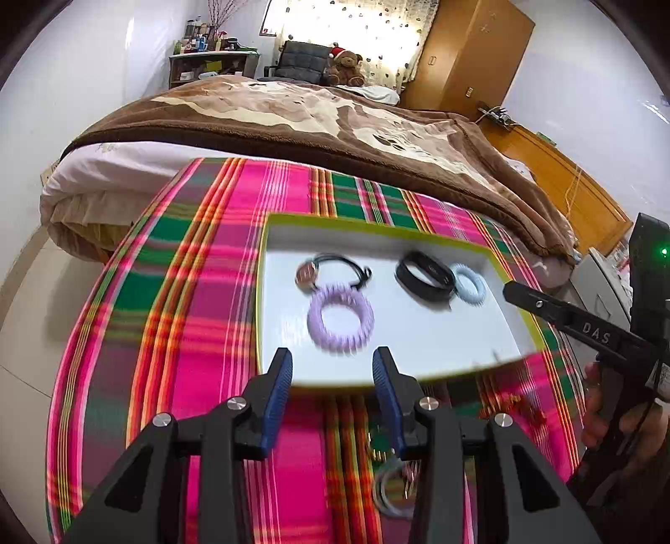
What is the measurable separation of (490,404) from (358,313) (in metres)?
0.150

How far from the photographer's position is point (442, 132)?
1.286 metres

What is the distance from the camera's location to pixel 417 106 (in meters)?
1.705

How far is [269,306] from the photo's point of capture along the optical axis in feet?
0.629

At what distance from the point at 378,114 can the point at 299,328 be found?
1.408 m

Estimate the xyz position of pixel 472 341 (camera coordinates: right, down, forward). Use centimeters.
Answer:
(13.8, 5.2, 22.2)

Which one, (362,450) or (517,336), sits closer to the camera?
(362,450)

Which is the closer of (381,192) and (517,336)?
(517,336)

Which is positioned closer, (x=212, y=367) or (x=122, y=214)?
(x=212, y=367)

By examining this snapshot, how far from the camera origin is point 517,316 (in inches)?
9.48

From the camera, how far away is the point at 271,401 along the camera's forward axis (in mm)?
82

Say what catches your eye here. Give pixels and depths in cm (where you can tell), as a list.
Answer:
- pale blue coil band [471,285]
- brown blanket [335,121]
- black wristband [425,277]
- purple coil band [340,321]
- round charm [335,268]: 23.3 cm

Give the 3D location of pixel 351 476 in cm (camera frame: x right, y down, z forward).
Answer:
(1.3, 11.7, 12.8)

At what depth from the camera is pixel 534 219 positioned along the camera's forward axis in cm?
66.6

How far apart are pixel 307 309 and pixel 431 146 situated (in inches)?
45.74

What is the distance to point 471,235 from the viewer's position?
36.0 centimetres

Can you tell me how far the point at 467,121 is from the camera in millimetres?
1388

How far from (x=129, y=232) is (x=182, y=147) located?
303 millimetres
